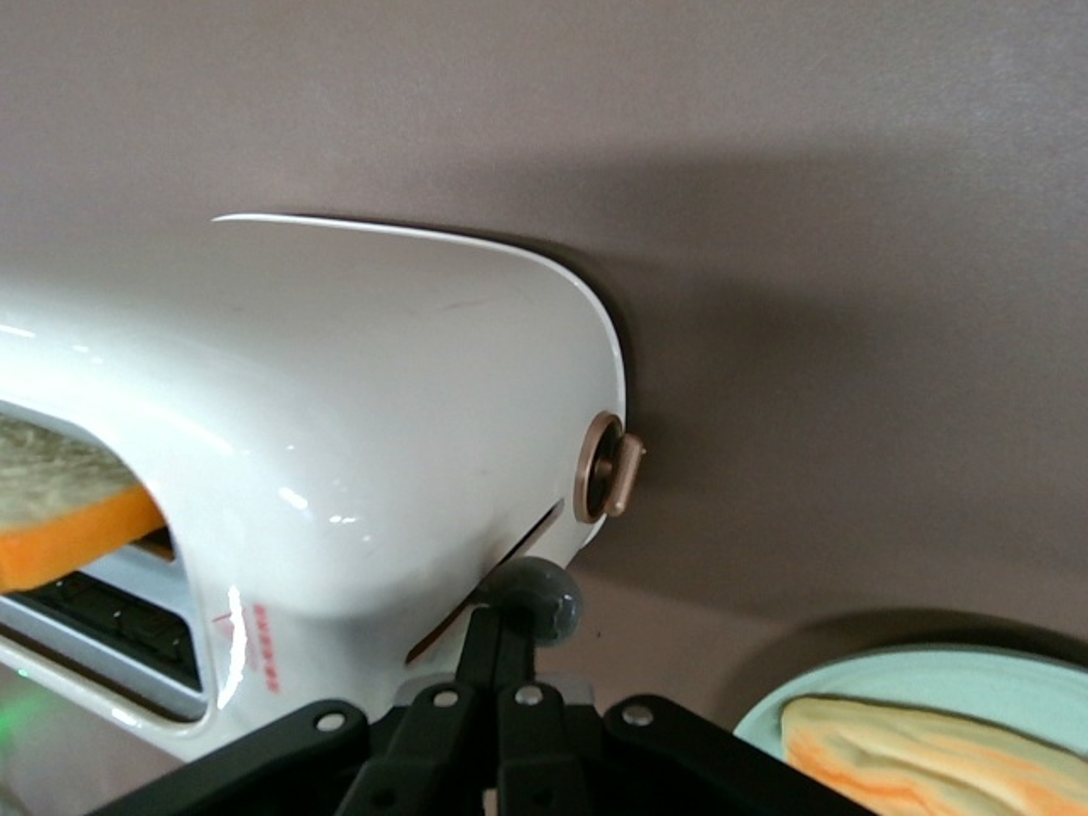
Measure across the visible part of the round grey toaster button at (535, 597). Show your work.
Real size: about 2.2 cm
Edge pixels: (496, 570), (574, 624)
Size in the image = sqrt((574 - 496)^2 + (624 - 570)^2) = 95 px
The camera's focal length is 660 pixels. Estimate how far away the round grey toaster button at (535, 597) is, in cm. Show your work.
Depth = focal length * real size / size in the image = 660 * 2.2 / 95 = 15.3 cm
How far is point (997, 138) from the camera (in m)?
0.19
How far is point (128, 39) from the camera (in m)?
0.31
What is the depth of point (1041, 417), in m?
0.21
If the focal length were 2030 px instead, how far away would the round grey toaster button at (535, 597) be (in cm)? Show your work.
Depth = focal length * real size / size in the image = 2030 * 2.2 / 95 = 47.0 cm
